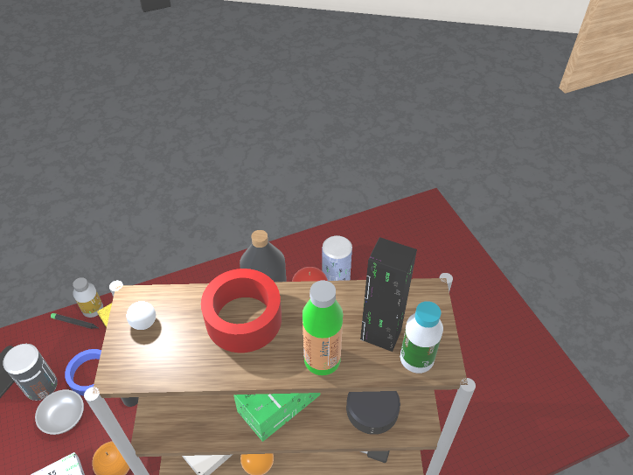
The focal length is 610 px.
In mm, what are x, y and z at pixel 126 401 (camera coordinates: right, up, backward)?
(-381, -329, -1227)

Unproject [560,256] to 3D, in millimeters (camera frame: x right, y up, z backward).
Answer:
(897, -71, -2266)

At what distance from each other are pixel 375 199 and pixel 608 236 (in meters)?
0.888

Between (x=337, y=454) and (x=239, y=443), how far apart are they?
271 mm

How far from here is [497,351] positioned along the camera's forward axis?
1.327 m

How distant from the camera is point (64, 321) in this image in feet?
4.500

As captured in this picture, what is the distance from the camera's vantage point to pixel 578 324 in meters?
2.077

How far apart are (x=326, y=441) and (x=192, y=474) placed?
1.063 feet

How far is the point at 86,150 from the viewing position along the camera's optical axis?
2.653 metres

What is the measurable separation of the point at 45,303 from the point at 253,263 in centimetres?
130.3

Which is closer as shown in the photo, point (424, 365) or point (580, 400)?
point (424, 365)

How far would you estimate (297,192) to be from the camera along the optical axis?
2481mm

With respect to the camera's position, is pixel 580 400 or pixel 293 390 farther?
pixel 580 400

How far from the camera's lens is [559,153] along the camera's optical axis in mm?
2628

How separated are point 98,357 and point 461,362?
0.822 metres

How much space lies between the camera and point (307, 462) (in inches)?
45.68

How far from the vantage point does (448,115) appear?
2793 millimetres

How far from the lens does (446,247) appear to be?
1.512 meters

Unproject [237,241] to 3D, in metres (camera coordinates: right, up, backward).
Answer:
(-0.299, -0.016, -2.316)

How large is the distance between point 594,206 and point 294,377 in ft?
6.535
